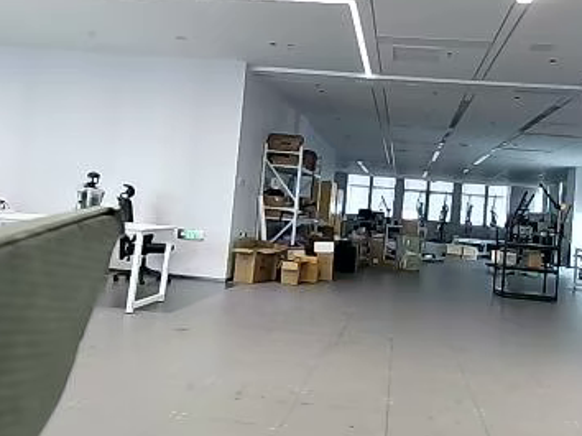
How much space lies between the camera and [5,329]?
0.231ft

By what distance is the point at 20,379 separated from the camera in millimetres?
74

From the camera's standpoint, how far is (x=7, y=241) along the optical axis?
0.07 metres

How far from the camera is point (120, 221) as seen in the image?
0.335 ft

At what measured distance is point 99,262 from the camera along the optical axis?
94 mm

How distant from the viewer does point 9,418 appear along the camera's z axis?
0.07 m

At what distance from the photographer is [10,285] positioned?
0.232ft
